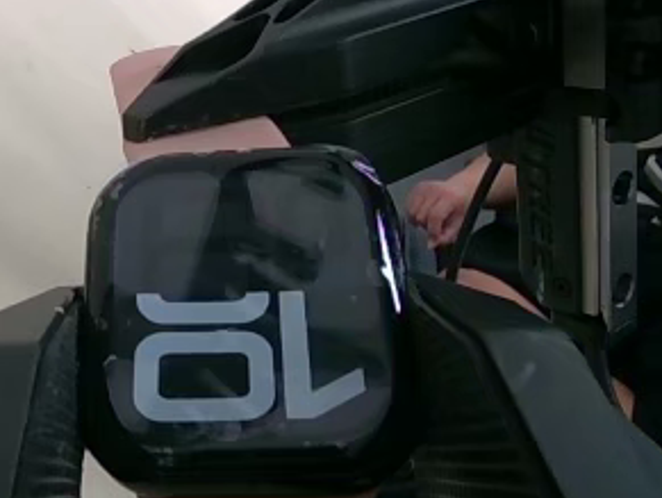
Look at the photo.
> Estimate how far the watch at <244, 324> lies from the spot at <315, 478> in the physical scene. (in m)
0.016 m.
> How far is the spot at <597, 226> from the spot at <89, 419>? (in m)
0.108 m.
> Give me the depth of the spot at <58, 453>. (in m)
0.078 m.
> At what distance from the camera does the watch at <244, 324> appear? (in m)
0.091 m.
> Which is nearest the camera out of the spot at <315, 478> and the spot at <597, 226>?
The spot at <315, 478>.
> More than 0.07 m between the camera and the spot at <89, 419>? (yes/no)
Yes.
> Who's closer to the camera, the spot at <378, 394> or the spot at <292, 51>?
The spot at <378, 394>.
> Range to the spot at <567, 85>? (in m)
0.156 m.
